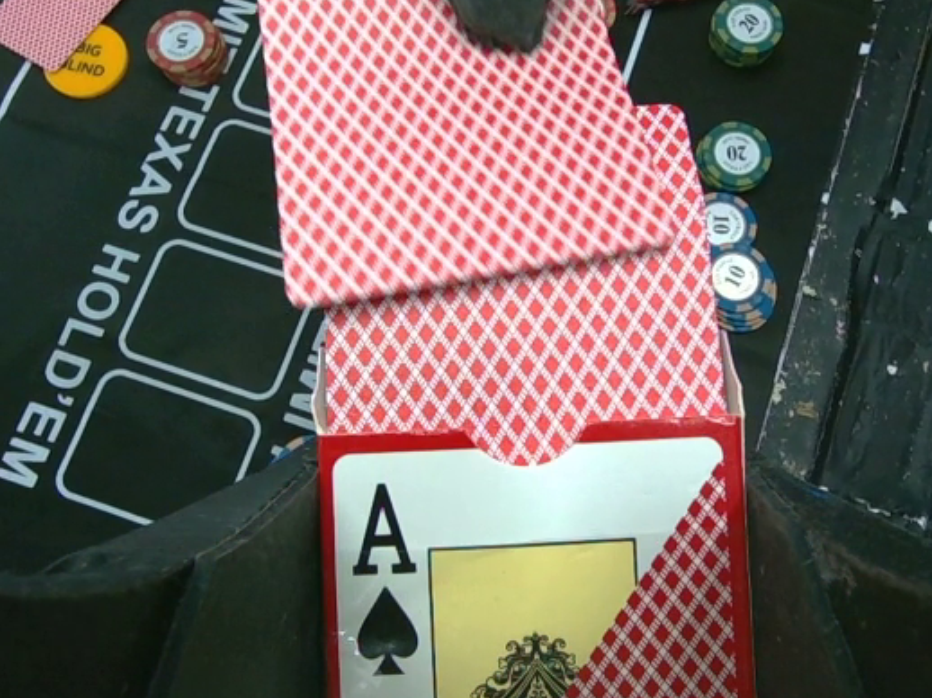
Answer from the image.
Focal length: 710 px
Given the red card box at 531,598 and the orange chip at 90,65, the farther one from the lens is the orange chip.
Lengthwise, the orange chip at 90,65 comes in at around 48 mm.
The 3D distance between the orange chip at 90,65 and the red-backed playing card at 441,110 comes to 406 mm.
